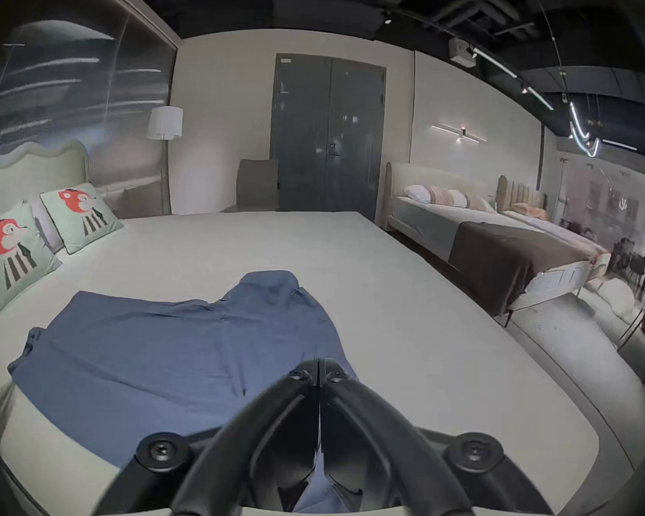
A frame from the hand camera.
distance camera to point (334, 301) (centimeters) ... 46.1
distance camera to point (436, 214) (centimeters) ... 188.9
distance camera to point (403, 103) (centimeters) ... 249.9
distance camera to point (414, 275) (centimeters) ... 59.5
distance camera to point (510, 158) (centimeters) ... 296.0
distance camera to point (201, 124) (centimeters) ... 222.5
